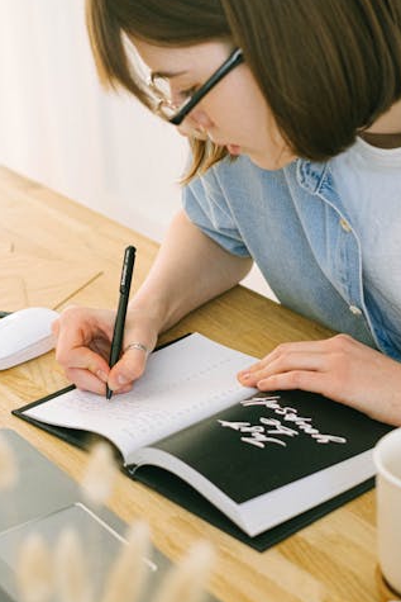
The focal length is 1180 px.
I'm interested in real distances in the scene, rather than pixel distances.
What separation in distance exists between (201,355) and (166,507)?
0.29 meters

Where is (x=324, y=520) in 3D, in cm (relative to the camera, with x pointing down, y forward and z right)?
(18, 99, 10)

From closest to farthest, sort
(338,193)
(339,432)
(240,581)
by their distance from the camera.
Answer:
1. (240,581)
2. (339,432)
3. (338,193)

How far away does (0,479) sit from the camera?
57 centimetres

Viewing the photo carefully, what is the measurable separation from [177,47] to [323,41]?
0.13 m

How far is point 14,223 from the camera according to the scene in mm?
1667

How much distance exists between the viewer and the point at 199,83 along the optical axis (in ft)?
3.53

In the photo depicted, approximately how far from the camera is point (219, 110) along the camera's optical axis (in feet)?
3.62

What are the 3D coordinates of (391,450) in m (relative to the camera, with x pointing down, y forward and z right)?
(0.11, 0.87, 0.14)

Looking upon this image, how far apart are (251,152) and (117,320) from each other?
0.25 m

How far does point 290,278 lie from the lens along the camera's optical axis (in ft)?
4.72

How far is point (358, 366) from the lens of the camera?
113 centimetres

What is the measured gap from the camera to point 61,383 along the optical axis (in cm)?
127

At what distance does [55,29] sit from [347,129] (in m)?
2.18

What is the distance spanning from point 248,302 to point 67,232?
1.08 feet

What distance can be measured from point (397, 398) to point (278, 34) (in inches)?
13.8

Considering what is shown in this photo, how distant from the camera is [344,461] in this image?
104 cm

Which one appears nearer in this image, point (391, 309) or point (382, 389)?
point (382, 389)

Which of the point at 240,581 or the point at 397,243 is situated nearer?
the point at 240,581

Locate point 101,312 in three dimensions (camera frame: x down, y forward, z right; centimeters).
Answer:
(1, 133, -11)

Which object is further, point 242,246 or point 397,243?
point 242,246

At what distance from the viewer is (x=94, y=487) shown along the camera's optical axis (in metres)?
0.56

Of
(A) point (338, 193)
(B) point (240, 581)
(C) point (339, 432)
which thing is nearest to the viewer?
(B) point (240, 581)
